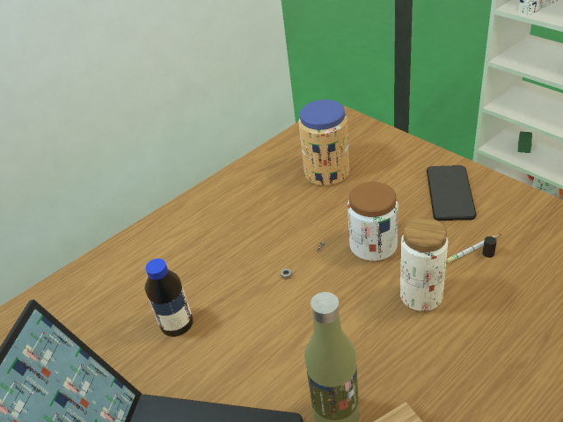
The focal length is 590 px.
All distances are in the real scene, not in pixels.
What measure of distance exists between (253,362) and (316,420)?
13.6cm

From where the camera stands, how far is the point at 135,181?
4.221 feet

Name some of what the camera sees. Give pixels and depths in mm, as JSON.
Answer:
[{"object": "bottle", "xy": [331, 364], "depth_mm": 670}, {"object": "phone", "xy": [450, 193], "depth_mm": 1077}, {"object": "pencil", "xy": [467, 251], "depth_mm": 971}, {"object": "cap", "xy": [489, 246], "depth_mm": 948}]

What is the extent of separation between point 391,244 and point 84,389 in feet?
1.676

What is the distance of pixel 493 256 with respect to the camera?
0.964m

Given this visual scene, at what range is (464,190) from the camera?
3.544ft

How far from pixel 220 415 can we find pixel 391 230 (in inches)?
15.22

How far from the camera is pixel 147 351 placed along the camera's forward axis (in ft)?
2.955

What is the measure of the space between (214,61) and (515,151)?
1225mm

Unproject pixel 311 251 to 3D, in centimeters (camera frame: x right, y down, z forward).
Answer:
(5.2, 6.9, 102.1)

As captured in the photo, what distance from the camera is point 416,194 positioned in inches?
43.25

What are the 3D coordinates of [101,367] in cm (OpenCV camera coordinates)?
(-23.9, 20.9, 78.3)

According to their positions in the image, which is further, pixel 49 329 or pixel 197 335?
pixel 197 335

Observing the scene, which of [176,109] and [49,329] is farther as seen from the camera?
[176,109]

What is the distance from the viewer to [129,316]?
95.6cm

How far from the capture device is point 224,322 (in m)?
0.926

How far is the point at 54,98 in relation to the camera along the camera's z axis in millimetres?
1076
